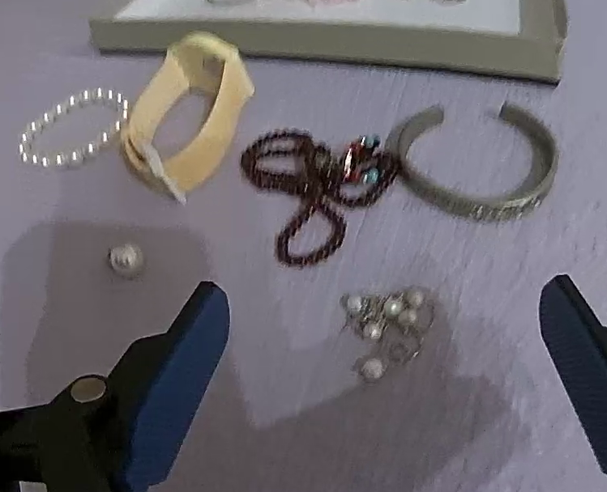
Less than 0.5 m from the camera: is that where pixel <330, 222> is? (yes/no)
yes
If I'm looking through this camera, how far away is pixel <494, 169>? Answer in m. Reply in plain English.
Pixel <494, 169> has a depth from the camera of 0.194 m.
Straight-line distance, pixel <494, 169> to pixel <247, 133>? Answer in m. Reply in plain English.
The Euclidean distance from pixel <494, 169> to pixel <247, 133> measures 0.114 m.
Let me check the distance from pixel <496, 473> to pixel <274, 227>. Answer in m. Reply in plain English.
Pixel <274, 227> lies at a distance from pixel <496, 473> of about 0.119 m.
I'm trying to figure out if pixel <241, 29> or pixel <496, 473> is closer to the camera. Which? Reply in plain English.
Out of pixel <241, 29> and pixel <496, 473>, closest to the camera is pixel <496, 473>.
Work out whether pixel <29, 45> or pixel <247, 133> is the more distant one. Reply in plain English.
Of pixel <29, 45> and pixel <247, 133>, the more distant from the viewpoint is pixel <29, 45>.
